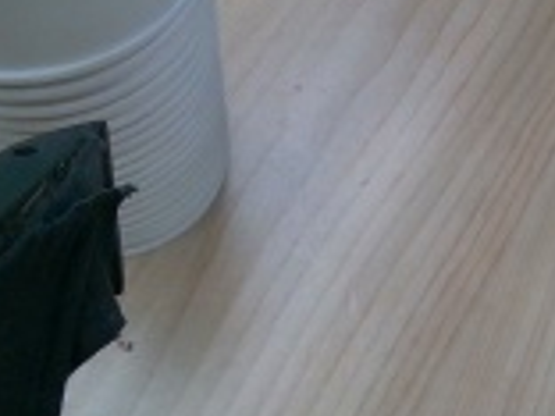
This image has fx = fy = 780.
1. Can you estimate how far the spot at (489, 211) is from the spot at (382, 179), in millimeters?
It comes to 36 millimeters.
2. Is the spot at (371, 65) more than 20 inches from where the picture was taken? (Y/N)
N.
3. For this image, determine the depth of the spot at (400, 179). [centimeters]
I'd say 24.9 centimeters.
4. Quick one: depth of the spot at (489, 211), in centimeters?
It's about 24.4 centimeters away.
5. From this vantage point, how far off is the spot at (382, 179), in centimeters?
24.9 centimeters.
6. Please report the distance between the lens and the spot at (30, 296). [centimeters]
Roughly 8.0 centimeters.
